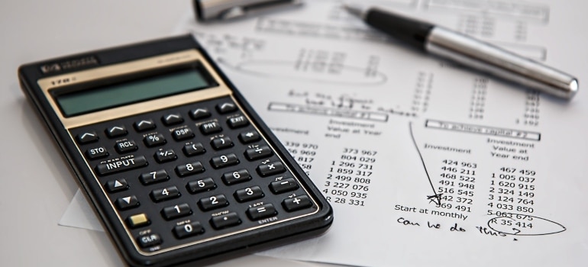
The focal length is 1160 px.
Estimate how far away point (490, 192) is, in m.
0.483
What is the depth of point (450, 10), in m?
0.625
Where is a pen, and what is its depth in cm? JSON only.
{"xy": [470, 53], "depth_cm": 56.3}
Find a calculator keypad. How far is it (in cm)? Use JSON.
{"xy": [192, 175], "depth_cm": 46.8}
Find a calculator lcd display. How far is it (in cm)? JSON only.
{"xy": [130, 91], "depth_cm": 51.7}
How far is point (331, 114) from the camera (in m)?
0.535
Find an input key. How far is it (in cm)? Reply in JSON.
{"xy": [121, 165], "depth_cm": 46.9}
